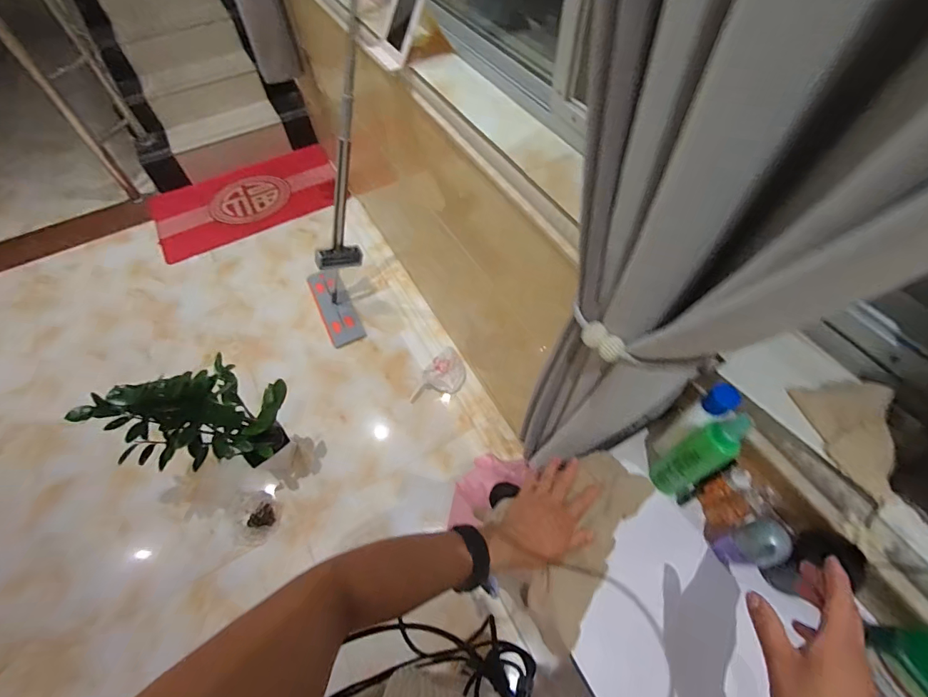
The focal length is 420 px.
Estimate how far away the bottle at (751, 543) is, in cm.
49.5
